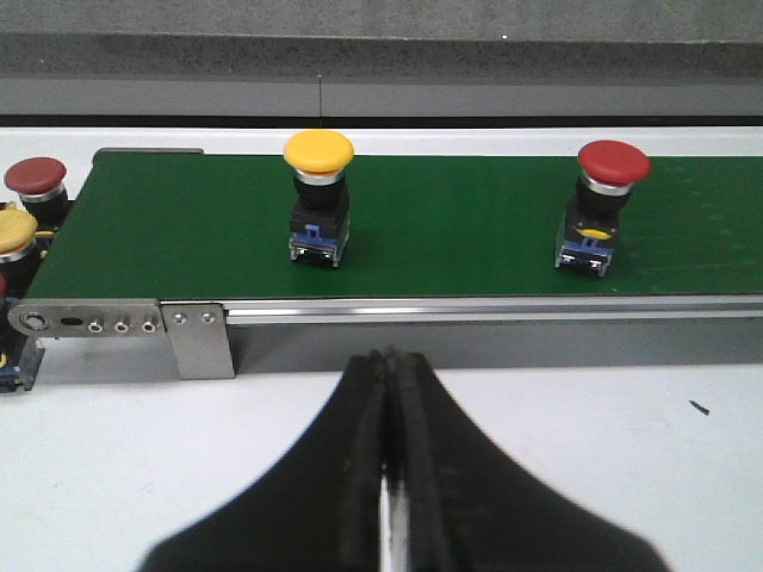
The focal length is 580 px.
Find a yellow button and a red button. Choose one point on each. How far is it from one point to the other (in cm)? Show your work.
Yellow button: pixel (316, 151), depth ~ 31.1 cm
Red button: pixel (615, 163), depth ~ 32.5 cm
Offset in the image plane ~ 16.4 cm
Depth offset = 32.5 - 31.1 = 1.4 cm
Straight-line distance = sqrt(offset in the image plane**2 + depth offset**2) = sqrt(16.4**2 + 1.4**2) = 16.5 cm
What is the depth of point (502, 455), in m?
0.079
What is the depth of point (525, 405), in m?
0.371
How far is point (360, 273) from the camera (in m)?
0.352
